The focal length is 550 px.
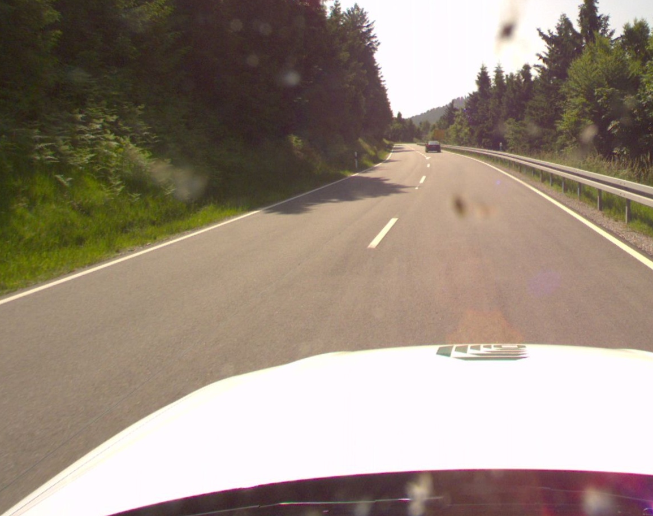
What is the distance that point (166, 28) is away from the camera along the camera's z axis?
21.5m

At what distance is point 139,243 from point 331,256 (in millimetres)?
4632

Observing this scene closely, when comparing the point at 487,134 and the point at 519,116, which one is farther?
the point at 487,134

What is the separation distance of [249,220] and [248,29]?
14517mm

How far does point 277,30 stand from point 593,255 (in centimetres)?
2091

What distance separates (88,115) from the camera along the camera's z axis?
617 inches

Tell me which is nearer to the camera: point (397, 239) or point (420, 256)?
point (420, 256)

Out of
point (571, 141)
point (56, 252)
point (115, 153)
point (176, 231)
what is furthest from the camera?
point (571, 141)

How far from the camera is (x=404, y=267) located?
6.80m

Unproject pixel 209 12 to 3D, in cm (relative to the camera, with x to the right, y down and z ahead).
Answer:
(-453, -948, 2203)

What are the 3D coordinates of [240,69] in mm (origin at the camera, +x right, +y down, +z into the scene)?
(-3509, -7792, 23769)

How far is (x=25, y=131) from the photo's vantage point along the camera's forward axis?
13357 millimetres

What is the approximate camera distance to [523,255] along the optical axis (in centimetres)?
692

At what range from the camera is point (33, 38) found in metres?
14.4

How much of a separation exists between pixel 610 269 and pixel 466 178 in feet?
52.4

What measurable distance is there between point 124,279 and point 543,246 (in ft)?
17.4

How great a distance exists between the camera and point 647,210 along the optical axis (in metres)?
8.70

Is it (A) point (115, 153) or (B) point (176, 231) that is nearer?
(B) point (176, 231)

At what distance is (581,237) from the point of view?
25.6 ft

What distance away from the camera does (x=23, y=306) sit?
6830 mm

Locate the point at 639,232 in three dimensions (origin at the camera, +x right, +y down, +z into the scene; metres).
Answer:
(4.95, -0.28, 7.98)

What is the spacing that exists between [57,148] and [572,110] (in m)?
25.7

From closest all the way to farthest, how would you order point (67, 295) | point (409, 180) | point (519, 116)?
point (67, 295), point (409, 180), point (519, 116)
